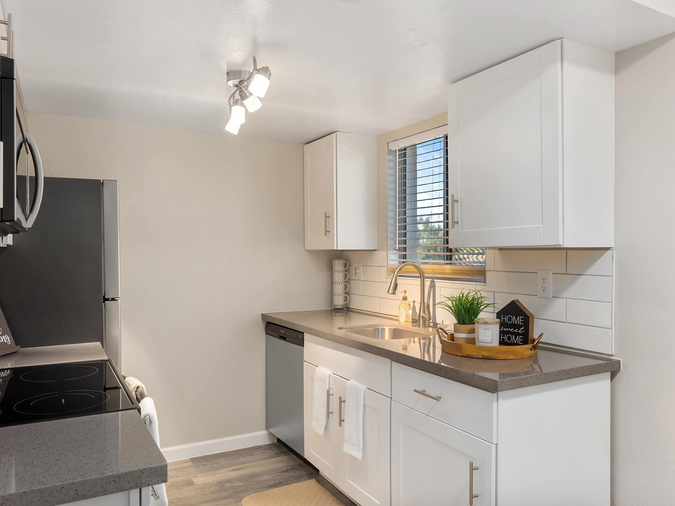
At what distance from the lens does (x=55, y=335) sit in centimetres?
240

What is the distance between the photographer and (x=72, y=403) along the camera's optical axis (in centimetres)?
149

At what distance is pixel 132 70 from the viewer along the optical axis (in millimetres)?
2261

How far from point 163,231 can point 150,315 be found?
0.55 m

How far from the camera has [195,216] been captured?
337 cm

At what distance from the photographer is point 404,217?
335 cm

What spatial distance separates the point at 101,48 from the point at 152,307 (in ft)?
5.60

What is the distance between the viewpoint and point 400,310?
311 centimetres

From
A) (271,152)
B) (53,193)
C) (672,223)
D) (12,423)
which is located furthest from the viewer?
(271,152)

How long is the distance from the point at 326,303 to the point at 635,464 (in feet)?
7.69

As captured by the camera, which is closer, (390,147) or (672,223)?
(672,223)

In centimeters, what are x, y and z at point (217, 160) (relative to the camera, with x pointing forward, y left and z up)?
(344, 83, 64)

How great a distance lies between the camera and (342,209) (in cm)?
339

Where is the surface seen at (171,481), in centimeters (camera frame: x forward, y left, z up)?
(296, 99, -136)

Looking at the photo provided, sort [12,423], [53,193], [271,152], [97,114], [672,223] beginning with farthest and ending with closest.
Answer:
[271,152] > [97,114] > [53,193] > [672,223] > [12,423]

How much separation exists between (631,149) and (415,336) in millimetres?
1394

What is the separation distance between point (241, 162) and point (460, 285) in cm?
176

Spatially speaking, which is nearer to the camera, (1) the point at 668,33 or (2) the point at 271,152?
(1) the point at 668,33

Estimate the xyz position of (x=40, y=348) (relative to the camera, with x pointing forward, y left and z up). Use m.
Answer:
(2.35, 1.40, -0.45)

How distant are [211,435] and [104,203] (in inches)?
69.3

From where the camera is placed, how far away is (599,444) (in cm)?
196

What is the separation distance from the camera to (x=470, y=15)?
1.70 m

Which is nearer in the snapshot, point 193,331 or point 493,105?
point 493,105
